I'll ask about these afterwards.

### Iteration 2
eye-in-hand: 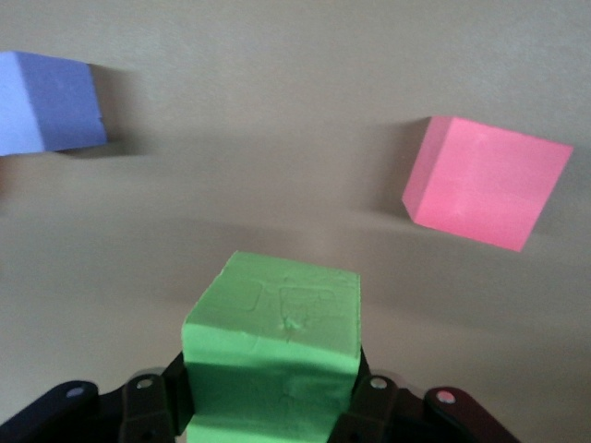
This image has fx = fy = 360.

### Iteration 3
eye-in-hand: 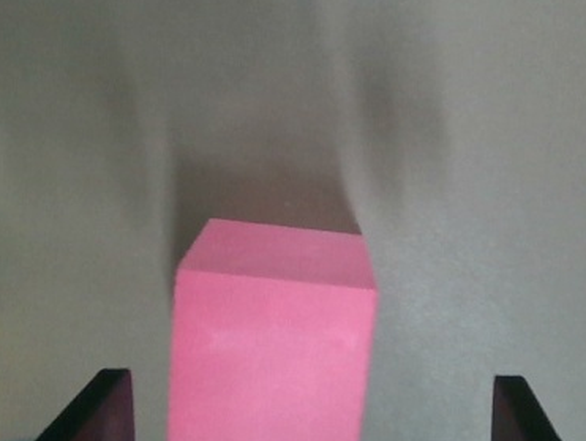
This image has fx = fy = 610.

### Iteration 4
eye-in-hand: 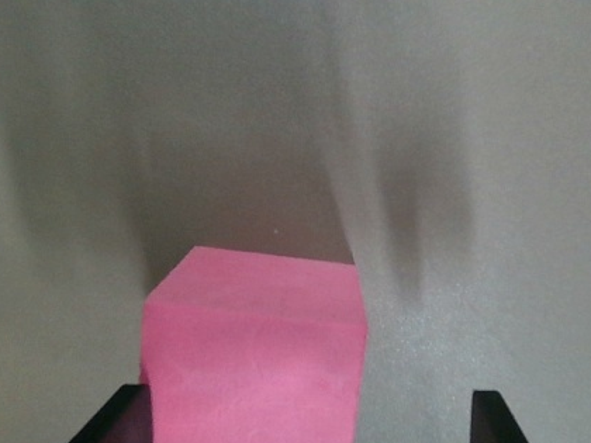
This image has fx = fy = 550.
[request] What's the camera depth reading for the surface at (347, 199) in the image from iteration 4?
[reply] 19.5 centimeters.
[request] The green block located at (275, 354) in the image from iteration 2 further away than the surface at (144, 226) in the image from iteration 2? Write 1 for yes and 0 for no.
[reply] 0
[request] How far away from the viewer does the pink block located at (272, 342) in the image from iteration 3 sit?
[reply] 18.5 centimeters.
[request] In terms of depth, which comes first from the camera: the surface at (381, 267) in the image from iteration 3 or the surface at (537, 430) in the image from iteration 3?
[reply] The surface at (537, 430) in the image from iteration 3.
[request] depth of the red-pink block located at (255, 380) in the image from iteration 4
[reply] 14.7 centimeters.
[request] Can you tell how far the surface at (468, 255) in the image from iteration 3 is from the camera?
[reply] 23.7 centimeters.
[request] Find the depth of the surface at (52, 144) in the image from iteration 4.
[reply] 19.8 centimeters.
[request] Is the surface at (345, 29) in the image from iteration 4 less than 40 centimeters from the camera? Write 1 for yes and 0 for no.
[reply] 1
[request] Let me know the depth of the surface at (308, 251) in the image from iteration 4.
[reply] 20.0 centimeters.
